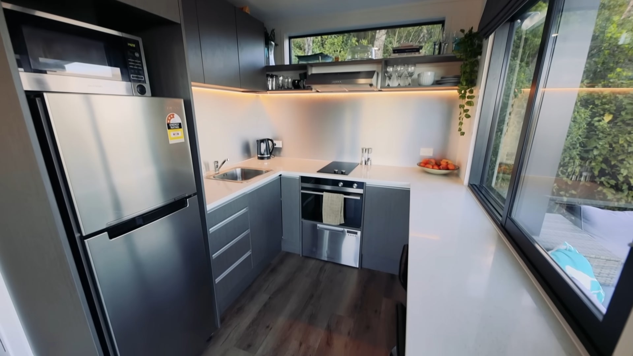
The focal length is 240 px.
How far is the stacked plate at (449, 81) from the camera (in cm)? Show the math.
Opposite edges: (435, 80), (460, 80)
True size ≈ 22.3 cm
Apparent size = 460 - 435 = 25 px
Depth = focal length × true size / apparent size = 240 × 22.3 / 25 = 214.1 cm
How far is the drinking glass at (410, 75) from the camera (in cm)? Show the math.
Opposite edges: (410, 64), (410, 85)
True size ≈ 19.5 cm
Apparent size = 85 - 64 = 21 px
Depth = focal length × true size / apparent size = 240 × 19.5 / 21 = 222.9 cm
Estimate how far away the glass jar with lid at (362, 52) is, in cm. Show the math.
Opposite edges: (347, 52), (374, 51)
True size ≈ 27.6 cm
Apparent size = √((374 - 347)² + (52 - 51)²) = 27 px
Depth = focal length × true size / apparent size = 240 × 27.6 / 27 = 245.3 cm
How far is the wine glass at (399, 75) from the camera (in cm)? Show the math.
Opposite edges: (399, 64), (399, 85)
True size ≈ 19.4 cm
Apparent size = 85 - 64 = 21 px
Depth = focal length × true size / apparent size = 240 × 19.4 / 21 = 221.7 cm
